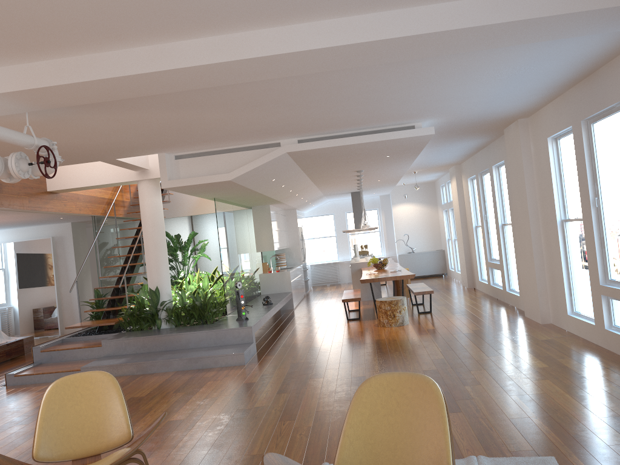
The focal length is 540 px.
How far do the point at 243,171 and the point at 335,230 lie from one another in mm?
10101

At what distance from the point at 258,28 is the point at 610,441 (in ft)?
11.0

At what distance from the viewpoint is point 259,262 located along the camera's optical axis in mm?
11766

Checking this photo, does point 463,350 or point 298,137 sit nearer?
point 463,350

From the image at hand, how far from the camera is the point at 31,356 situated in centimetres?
896

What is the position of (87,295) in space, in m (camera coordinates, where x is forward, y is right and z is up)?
(11.73, -4.86, -1.37)

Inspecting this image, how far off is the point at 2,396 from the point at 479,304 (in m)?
7.23

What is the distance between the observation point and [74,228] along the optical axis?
11.5m

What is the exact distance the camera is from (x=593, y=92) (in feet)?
16.8

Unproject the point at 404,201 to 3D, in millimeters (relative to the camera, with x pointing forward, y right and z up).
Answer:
(15731, 2776, 914)

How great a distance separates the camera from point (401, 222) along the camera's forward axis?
1574 centimetres

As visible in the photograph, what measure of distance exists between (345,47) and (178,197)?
9.40 m

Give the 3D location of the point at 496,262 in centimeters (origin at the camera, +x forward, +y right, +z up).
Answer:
(974, 338, -54)

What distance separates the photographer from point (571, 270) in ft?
20.8

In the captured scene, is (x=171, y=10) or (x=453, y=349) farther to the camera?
(x=453, y=349)

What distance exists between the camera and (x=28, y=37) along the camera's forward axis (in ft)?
10.4

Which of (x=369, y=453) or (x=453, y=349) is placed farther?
(x=453, y=349)

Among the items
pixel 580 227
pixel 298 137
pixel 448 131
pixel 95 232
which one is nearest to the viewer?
pixel 580 227

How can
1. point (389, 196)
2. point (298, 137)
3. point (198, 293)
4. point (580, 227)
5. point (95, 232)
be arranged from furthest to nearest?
point (389, 196) > point (95, 232) > point (198, 293) > point (298, 137) > point (580, 227)

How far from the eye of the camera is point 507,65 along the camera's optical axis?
4525 mm

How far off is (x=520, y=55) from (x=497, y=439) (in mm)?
2902

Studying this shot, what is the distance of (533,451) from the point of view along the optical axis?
327cm

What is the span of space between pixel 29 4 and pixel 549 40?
10.7 feet
